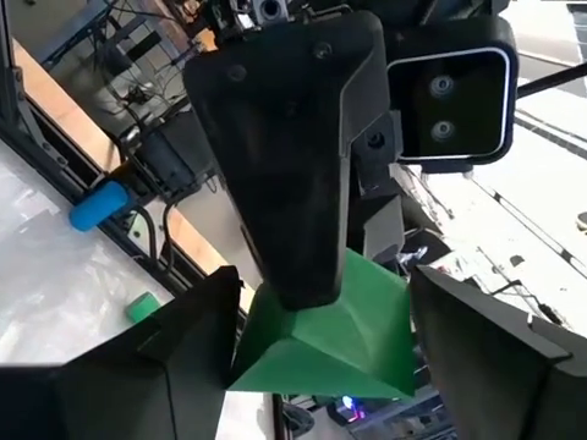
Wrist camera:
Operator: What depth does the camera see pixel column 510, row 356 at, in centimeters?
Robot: 6.6 cm
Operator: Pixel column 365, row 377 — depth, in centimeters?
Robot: 8.4 cm
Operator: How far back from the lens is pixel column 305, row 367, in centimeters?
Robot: 8.5 cm
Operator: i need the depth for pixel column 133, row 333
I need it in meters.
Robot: 0.067 m
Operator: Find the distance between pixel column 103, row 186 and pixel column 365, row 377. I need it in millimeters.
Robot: 421 mm
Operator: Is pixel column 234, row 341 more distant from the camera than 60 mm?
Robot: Yes
